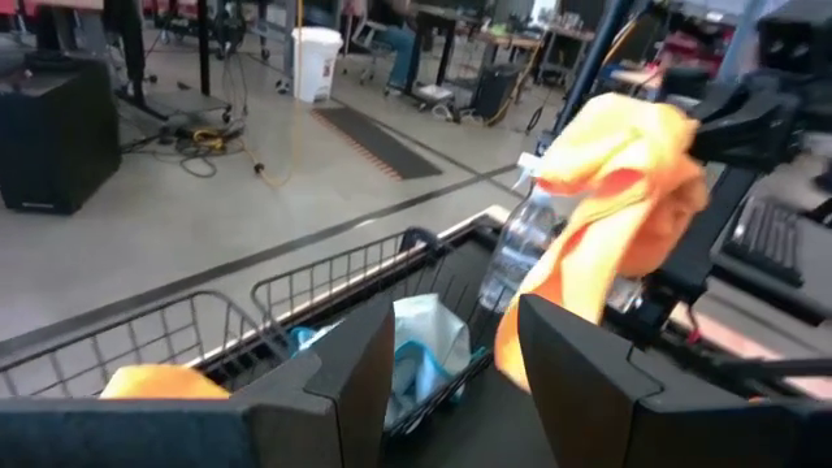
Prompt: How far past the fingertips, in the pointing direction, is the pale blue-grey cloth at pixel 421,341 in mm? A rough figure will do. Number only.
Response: 322

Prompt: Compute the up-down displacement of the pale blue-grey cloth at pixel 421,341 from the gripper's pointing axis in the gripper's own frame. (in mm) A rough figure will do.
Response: 223 down

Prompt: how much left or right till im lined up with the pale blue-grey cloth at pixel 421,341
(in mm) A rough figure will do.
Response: 9 left

